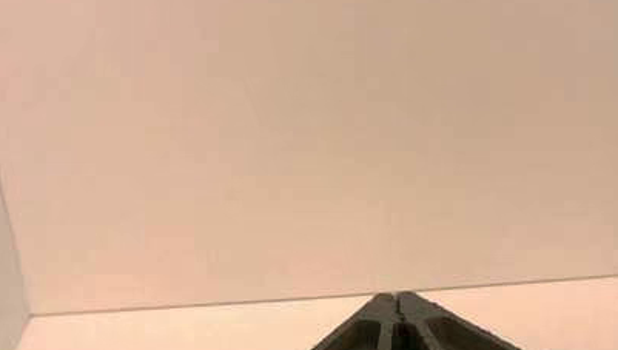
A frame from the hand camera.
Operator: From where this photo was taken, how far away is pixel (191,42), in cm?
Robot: 63.4 cm.
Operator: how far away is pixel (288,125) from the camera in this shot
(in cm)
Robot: 67.4 cm.
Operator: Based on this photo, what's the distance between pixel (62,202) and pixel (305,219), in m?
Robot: 0.252 m.
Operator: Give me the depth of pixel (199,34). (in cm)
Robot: 63.1 cm.
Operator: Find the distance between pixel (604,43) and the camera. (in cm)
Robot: 64.3 cm.
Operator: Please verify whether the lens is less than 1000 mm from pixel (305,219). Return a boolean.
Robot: True
